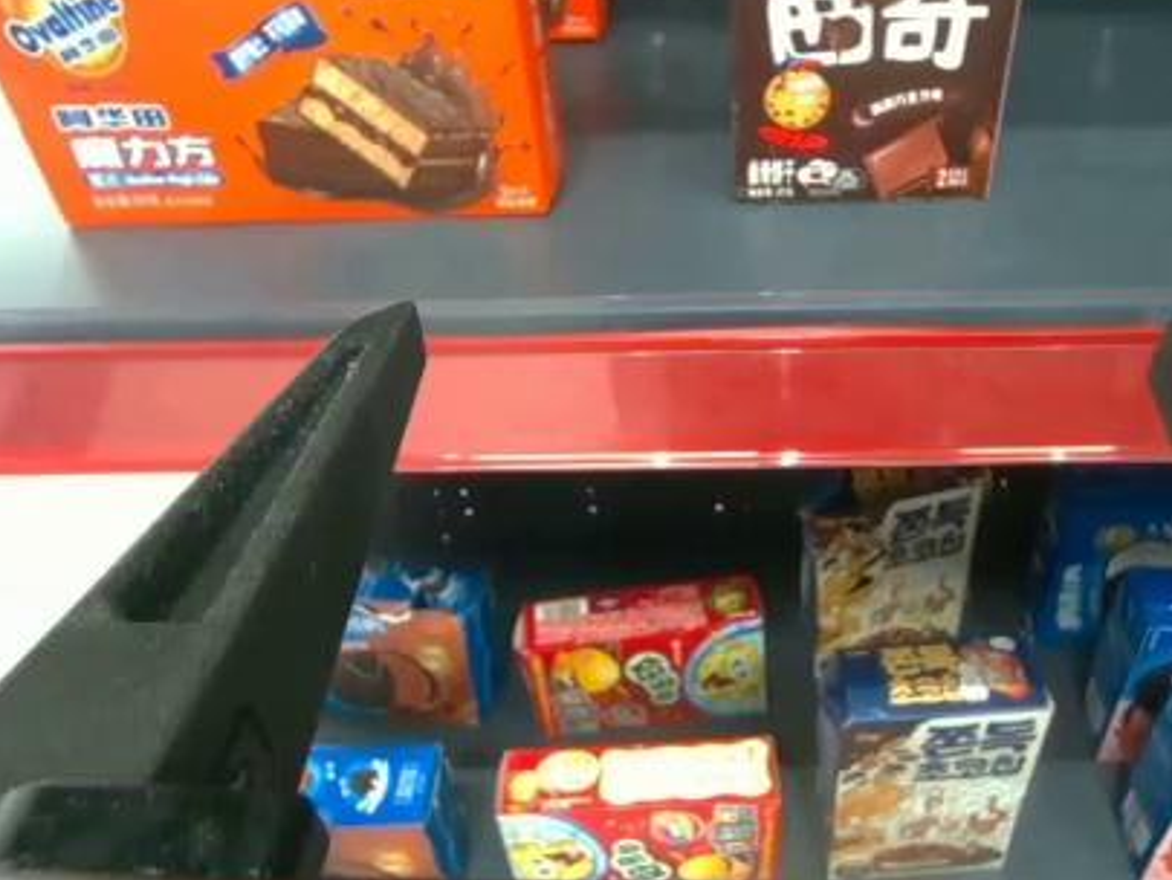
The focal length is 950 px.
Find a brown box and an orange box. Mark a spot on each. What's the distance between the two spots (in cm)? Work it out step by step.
Brown box: at (881, 27), depth: about 29.8 cm
Orange box: at (261, 56), depth: about 29.4 cm
Offset across the image: about 19.4 cm
Depth offset = 29.8 - 29.4 = 0.4 cm
Total distance = sqrt(offset across the image^2 + depth offset^2) = sqrt(19.4^2 + 0.4^2) = 19.4 cm
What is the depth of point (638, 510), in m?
0.647
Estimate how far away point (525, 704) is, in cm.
61.8
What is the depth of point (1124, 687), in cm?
53.7
